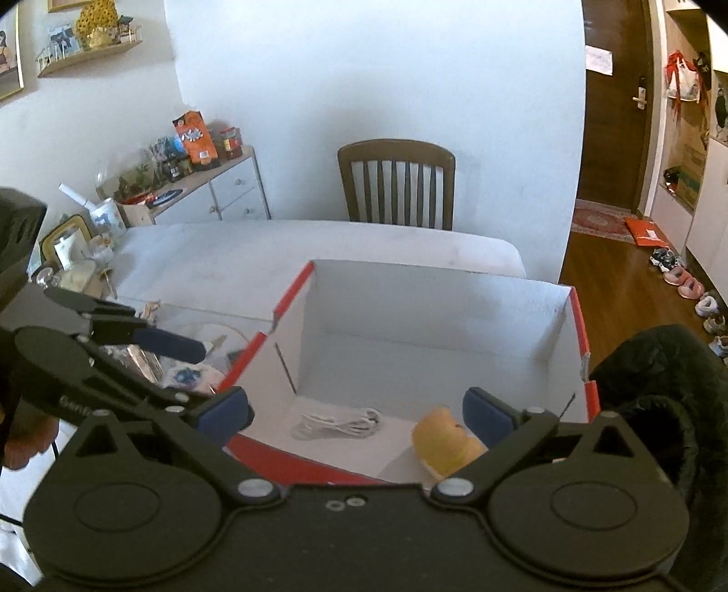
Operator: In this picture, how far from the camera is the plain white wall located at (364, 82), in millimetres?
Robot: 979 millimetres.
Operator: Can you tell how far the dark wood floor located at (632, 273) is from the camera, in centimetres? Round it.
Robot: 157 centimetres.
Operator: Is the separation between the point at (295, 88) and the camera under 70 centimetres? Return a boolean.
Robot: False
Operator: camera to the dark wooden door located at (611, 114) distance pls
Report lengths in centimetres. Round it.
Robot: 170 centimetres.
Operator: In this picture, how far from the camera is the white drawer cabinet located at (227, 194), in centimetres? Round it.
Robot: 120 centimetres.
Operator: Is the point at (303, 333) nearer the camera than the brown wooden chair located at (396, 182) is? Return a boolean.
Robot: True
